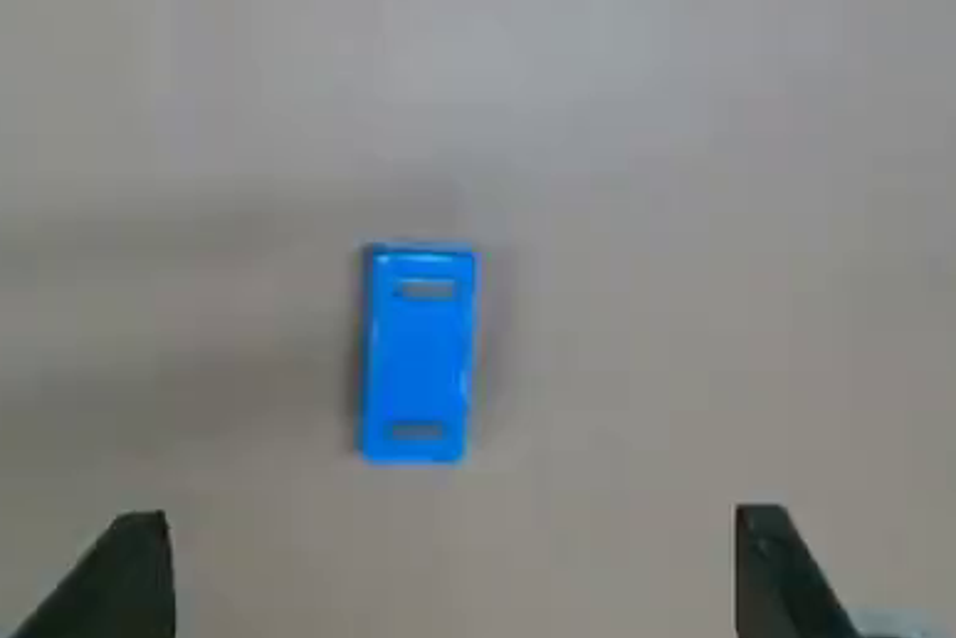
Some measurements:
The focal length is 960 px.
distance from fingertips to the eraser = 32.2cm
